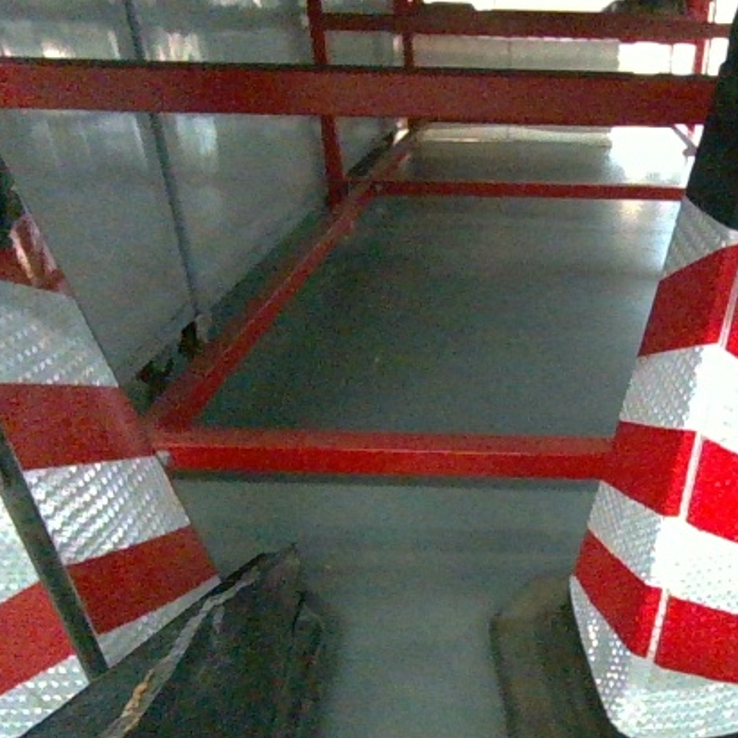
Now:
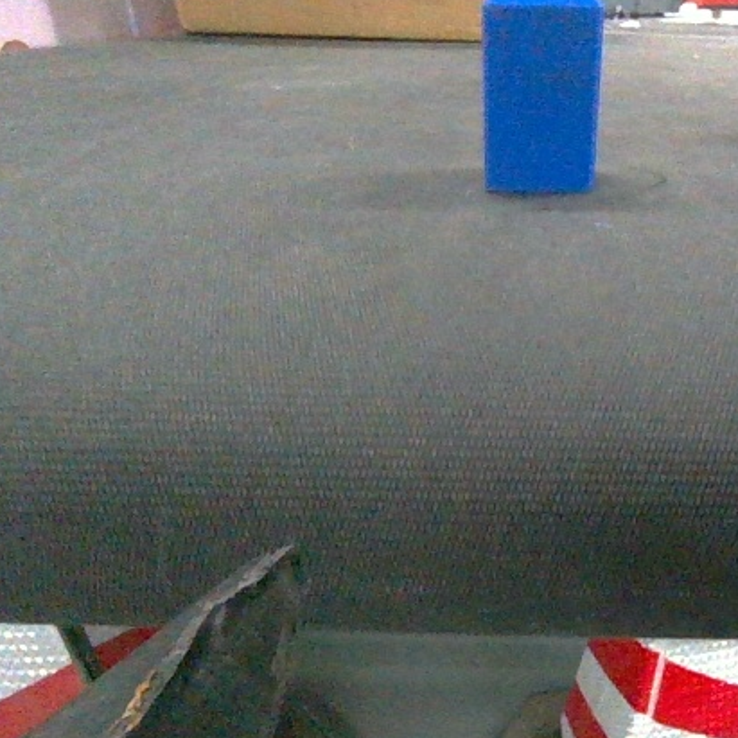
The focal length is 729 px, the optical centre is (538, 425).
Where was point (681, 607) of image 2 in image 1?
out of view
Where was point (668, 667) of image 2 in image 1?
[706, 449]
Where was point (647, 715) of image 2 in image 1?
[679, 518]
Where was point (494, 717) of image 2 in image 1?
[492, 598]
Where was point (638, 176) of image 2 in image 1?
out of view
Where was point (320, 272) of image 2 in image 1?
out of view
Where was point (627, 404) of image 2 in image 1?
out of view
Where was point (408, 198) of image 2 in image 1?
out of view
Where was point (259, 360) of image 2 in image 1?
out of view
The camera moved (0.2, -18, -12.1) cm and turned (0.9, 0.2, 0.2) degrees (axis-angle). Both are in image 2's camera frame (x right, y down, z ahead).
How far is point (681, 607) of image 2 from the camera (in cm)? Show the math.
Match in image 1: out of view, so can't triangulate
Estimated depth ~ 16.9 cm
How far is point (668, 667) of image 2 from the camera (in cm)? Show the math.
Match in image 1: (706, 449)
Lens distortion: small
With the camera's turn undone = (706, 449) rotated by (-0.9, -0.2, -0.2) degrees = (704, 460)
Disparity in y = 460 - 667 = -207 px
Pixels from centre = 460 - 425 = 35 px
Depth = (focal length * move down - pixels from centre * move ahead) / disparity = (729 * (-18) - 35 * (-12.1)) / (-207) = (-13122 - (-423.5)) / (-207) = -12698.5 / (-207) = 61.3 cm
